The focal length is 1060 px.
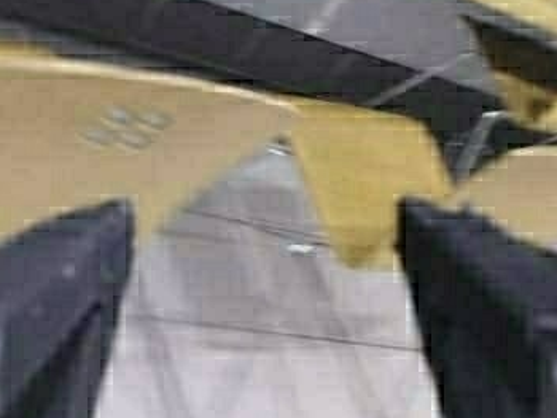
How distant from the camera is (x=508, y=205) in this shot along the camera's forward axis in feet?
5.010

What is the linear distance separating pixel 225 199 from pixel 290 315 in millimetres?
291

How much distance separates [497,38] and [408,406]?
0.980 meters

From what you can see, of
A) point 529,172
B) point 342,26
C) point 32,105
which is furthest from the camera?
point 342,26

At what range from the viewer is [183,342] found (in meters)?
1.876

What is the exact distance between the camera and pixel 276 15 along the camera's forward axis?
244.8 cm

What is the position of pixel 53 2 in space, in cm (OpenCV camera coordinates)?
(-47.9, -44.0, 223.8)

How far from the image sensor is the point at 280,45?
8.256 feet

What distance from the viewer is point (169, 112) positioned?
977mm

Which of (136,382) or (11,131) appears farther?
(136,382)

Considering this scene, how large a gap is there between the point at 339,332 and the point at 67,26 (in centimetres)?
88.4

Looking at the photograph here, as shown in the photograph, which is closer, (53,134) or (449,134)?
(53,134)

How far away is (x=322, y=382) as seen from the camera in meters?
1.979

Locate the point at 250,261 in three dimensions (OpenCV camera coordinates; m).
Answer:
(-0.056, 0.106, 2.124)

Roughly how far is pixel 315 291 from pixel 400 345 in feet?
0.689

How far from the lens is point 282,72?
2588 millimetres

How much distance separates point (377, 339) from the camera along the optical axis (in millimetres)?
2167

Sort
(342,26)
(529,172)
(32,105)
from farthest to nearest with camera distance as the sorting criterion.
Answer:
(342,26) > (529,172) > (32,105)

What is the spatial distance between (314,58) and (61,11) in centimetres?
64.4

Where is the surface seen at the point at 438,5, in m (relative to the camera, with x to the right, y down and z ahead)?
(0.391, -0.499, 2.577)

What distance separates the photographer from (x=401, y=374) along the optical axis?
6.902 ft

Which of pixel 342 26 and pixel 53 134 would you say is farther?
pixel 342 26

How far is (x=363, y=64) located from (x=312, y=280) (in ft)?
2.332
